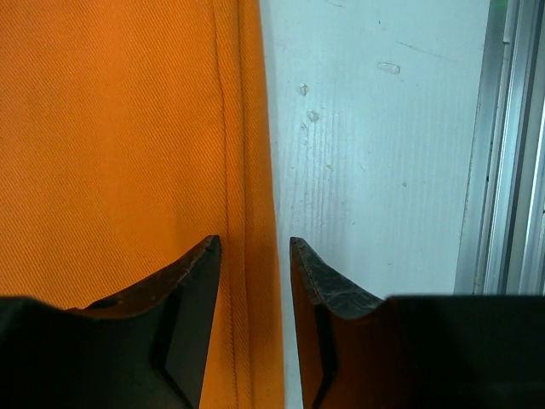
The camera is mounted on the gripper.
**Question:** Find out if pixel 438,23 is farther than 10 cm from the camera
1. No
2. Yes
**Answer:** 2. Yes

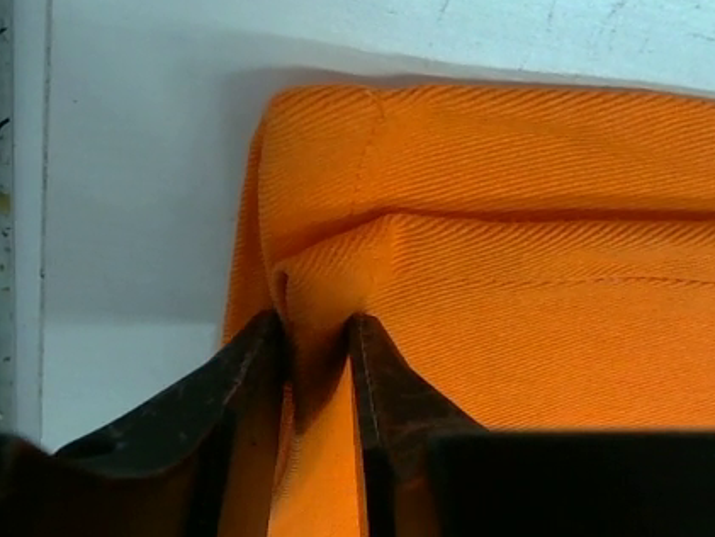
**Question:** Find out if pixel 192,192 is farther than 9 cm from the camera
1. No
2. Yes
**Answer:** 2. Yes

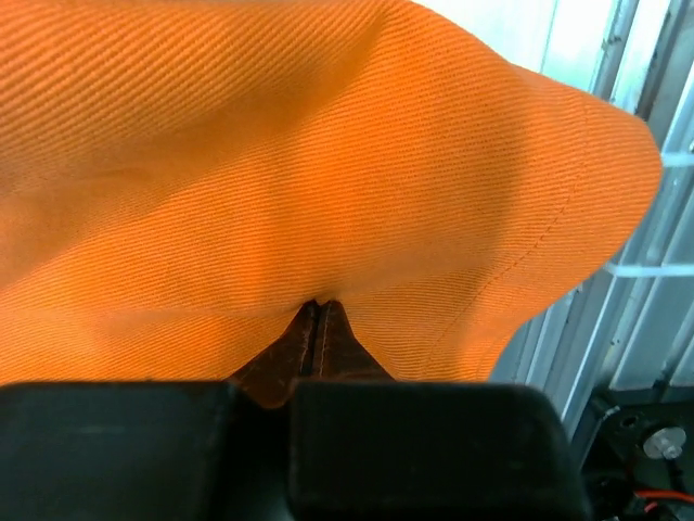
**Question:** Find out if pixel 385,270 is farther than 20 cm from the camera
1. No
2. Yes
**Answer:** 1. No

